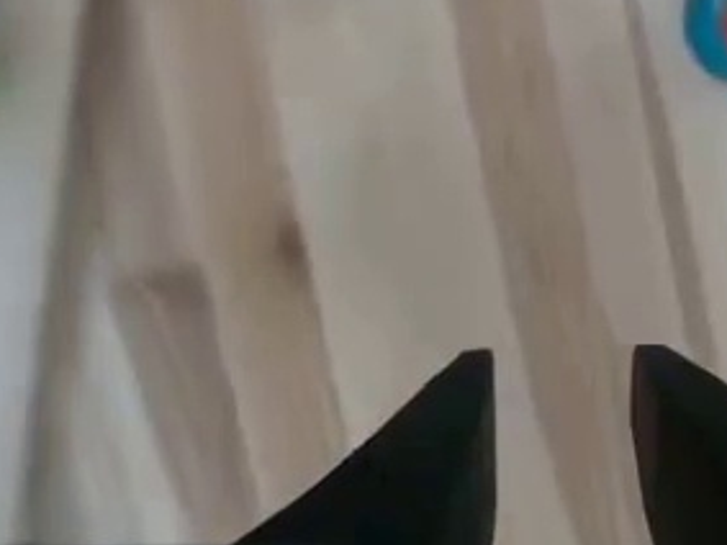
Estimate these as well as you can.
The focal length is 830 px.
Q1. Could you check if pixel (x=522, y=204) is closer to the camera than 7 inches?
A1. no

Q2. depth of pixel (x=340, y=235)
A2. about 14.7 inches

Q3. what is distance of pixel (x=597, y=299) to the camera
A3. about 15.8 inches

Q4. How far into the scene is pixel (x=425, y=57), counting from the camera?
A4. about 14.8 inches

Q5. Report the point-to-point distance between pixel (x=340, y=235) and pixel (x=522, y=204).
A5. about 3.5 inches

Q6. what depth is pixel (x=569, y=78) at
A6. about 15.4 inches

Q7. quick q: pixel (x=160, y=330) under 32 inches from the cam?
A7. yes

Q8. How far is pixel (x=653, y=168) from where the picture was taken?
A8. about 15.9 inches

